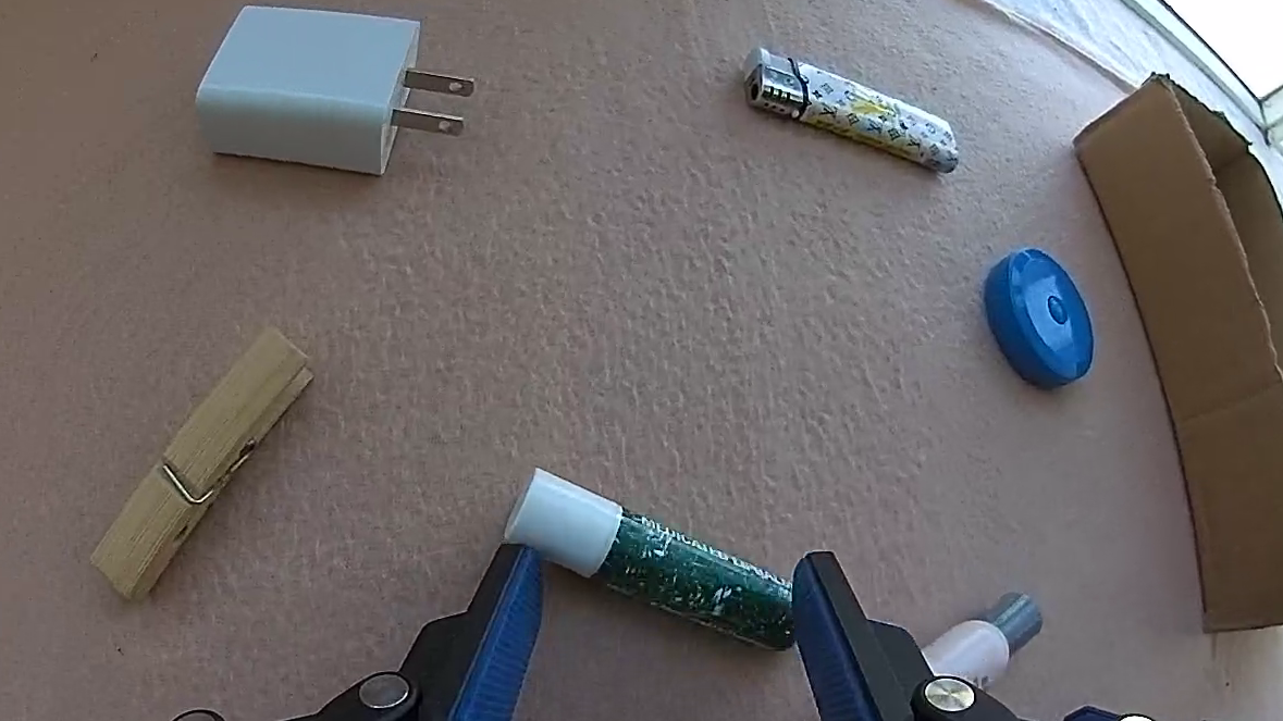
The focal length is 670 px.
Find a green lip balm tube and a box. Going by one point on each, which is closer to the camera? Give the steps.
Green lip balm tube: at (582, 530), depth ≈ 12.0 cm
Box: at (1193, 211), depth ≈ 21.7 cm
Depths: 12.0 < 21.7
Answer: green lip balm tube
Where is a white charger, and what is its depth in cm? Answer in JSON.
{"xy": [297, 83], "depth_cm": 11.7}
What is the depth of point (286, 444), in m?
0.12
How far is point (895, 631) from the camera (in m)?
0.10
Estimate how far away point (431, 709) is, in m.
0.07
